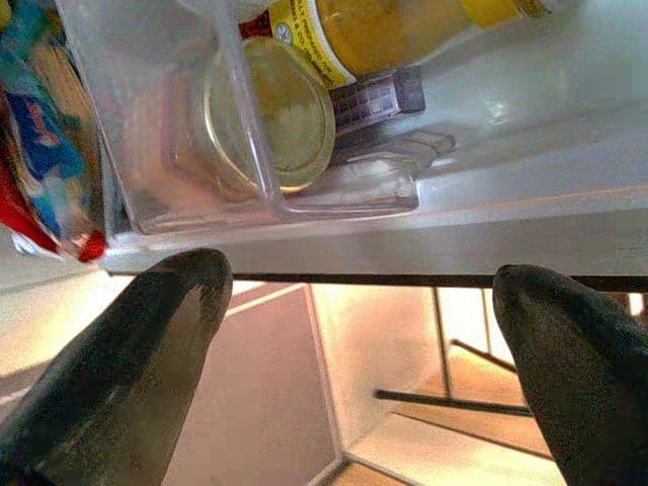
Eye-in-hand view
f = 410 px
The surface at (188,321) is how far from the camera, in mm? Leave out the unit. 75
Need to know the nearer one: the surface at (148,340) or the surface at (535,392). surface at (148,340)
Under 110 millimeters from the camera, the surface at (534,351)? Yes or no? yes
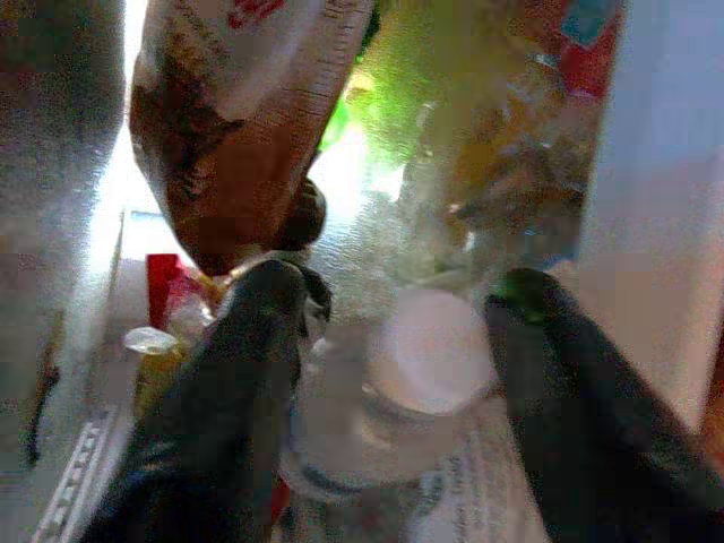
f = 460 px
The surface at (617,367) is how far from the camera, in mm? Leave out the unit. 66
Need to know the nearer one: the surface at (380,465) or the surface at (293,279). surface at (293,279)
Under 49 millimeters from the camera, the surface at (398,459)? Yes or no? no
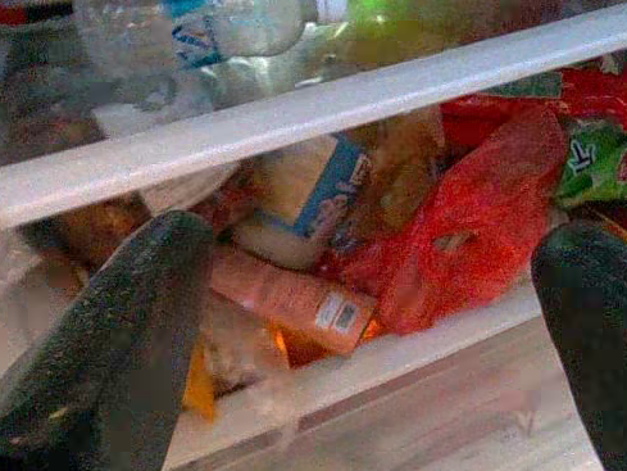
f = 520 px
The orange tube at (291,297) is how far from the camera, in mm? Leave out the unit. 366
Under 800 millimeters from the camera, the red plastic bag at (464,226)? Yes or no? yes
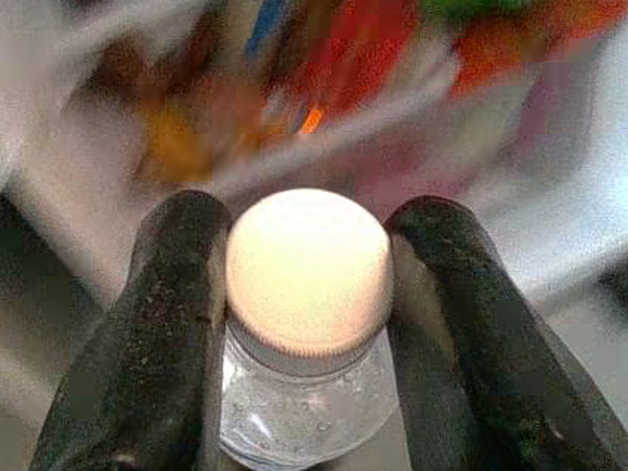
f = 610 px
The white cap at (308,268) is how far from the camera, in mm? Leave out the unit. 92
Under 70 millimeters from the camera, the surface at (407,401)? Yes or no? no
